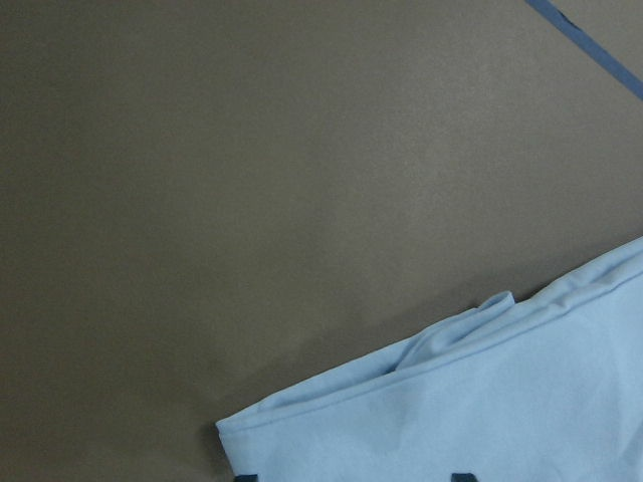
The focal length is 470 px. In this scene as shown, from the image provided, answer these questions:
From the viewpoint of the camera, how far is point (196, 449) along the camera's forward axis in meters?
0.16

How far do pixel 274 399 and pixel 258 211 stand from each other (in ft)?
0.23

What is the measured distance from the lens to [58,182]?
155 mm

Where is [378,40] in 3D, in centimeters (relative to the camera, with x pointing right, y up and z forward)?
(2.4, 8.7, 20.0)

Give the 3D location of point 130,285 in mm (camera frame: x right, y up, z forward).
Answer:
(-66, -14, 160)

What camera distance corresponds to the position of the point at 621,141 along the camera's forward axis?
242 mm

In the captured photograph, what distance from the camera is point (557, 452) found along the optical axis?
0.663ft

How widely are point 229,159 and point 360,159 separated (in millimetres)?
53

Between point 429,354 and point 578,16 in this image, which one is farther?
point 578,16

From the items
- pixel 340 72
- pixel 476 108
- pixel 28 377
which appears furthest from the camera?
pixel 476 108

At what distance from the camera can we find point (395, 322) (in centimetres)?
19.1

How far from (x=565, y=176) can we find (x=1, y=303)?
23.9 centimetres

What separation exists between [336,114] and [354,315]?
0.268 ft

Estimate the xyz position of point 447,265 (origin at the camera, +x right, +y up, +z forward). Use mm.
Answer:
(54, -9, 201)

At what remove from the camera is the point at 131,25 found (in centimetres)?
16.7

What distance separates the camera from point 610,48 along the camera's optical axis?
246 millimetres

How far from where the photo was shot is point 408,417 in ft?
0.57

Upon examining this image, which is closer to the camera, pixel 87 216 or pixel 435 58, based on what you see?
pixel 87 216

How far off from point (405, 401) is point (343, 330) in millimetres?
35

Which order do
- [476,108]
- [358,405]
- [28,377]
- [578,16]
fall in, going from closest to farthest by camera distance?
[28,377], [358,405], [476,108], [578,16]

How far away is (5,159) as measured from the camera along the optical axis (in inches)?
5.94

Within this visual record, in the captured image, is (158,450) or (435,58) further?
(435,58)

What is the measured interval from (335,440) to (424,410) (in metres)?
0.04
